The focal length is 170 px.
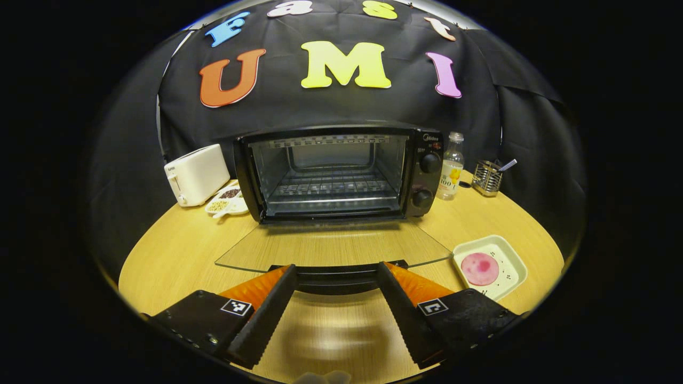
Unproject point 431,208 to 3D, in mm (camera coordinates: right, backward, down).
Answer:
(206, -346, 33)

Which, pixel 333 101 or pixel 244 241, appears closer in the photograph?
pixel 244 241

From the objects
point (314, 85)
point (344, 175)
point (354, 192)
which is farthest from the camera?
point (314, 85)

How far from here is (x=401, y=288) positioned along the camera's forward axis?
0.314 feet

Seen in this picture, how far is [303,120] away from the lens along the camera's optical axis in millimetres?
551

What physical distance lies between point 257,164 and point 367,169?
0.281 m

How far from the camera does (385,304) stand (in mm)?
165

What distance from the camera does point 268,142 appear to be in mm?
222

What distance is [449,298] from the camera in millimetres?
64

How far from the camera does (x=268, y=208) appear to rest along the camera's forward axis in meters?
0.304

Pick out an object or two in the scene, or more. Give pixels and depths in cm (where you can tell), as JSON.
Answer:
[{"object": "boxy black electric oven", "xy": [335, 173], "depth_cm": 44.0}, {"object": "wood-grain bench", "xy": [176, 256]}, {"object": "pale squarish dish", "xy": [510, 266]}]

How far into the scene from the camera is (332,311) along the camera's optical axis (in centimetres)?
16.0

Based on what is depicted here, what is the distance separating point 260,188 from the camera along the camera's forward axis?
0.915 feet

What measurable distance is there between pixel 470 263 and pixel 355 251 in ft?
0.626

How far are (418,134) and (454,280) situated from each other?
0.820 ft

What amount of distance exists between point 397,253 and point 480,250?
0.162m

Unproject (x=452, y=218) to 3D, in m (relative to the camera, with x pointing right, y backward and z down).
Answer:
(0.242, -0.308, 0.055)

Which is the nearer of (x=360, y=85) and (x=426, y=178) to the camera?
(x=426, y=178)
